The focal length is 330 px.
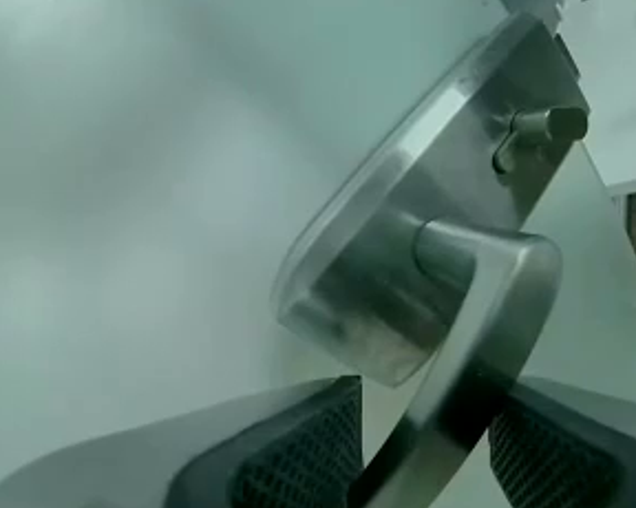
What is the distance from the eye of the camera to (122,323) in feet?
0.991

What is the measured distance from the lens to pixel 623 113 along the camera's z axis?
14.62 inches

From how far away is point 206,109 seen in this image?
13.50 inches

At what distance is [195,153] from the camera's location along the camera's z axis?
0.338 m

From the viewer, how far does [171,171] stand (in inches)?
12.85

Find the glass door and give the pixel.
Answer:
(45, 51)

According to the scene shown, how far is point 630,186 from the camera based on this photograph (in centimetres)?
31.9

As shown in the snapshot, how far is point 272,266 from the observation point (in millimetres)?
361
